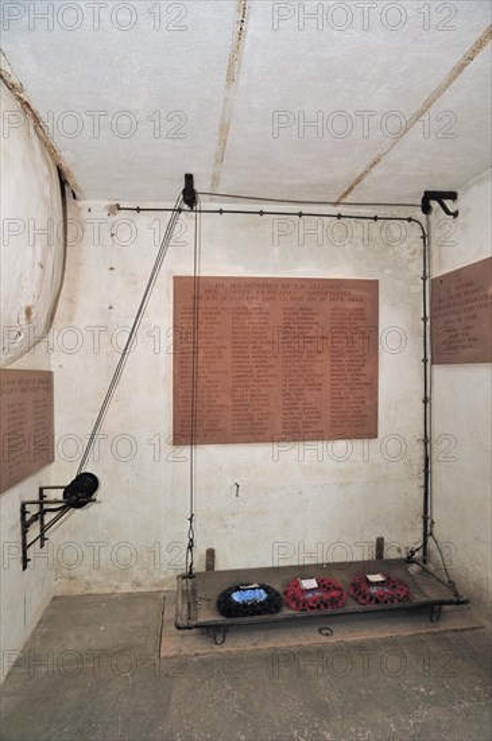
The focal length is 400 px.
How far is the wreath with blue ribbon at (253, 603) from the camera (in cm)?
235.5
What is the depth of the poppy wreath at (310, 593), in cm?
239.3
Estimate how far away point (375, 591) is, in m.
2.459
